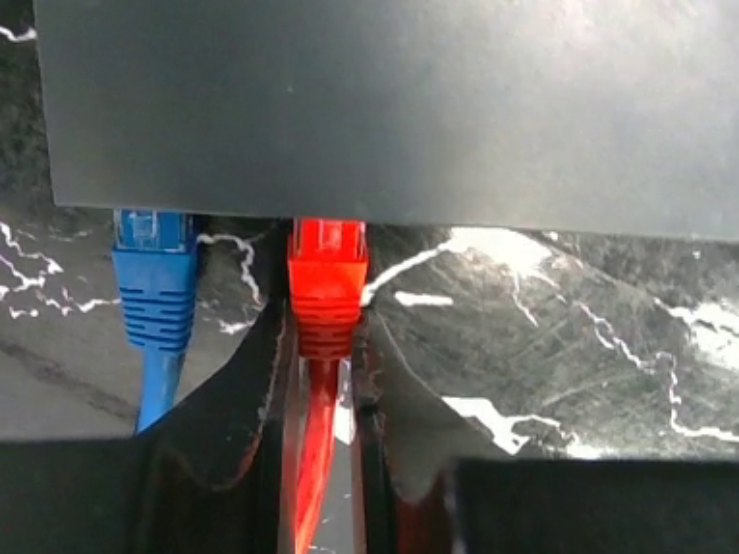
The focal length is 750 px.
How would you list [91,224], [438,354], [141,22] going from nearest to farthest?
[141,22] < [91,224] < [438,354]

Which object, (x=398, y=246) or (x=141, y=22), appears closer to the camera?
(x=141, y=22)

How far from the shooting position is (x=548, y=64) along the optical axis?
102 mm

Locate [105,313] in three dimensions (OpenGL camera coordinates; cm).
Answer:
(-5.3, -0.7, -14.9)

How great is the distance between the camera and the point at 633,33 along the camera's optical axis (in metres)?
0.101

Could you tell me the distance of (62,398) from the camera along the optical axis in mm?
160

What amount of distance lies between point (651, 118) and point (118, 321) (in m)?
0.105

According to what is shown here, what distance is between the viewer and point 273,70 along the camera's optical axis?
3.92 inches

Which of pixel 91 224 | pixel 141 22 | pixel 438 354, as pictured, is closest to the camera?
pixel 141 22

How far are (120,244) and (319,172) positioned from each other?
0.130ft

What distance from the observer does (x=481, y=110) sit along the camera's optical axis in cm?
10.5

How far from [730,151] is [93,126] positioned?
92mm

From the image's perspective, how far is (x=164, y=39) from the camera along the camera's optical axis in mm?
96

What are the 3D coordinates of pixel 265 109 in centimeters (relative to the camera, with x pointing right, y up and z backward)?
(-1.4, 2.3, -10.2)

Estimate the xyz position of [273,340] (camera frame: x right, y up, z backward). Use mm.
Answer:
(-16, -10, -122)

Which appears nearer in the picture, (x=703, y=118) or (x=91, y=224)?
(x=703, y=118)

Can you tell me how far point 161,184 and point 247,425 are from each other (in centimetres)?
3.9

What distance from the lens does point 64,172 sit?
0.104 m

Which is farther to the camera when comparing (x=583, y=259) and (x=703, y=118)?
(x=583, y=259)

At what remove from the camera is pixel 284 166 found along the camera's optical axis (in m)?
0.107

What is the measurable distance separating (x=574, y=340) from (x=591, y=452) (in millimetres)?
33

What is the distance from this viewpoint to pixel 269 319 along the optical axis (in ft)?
0.438
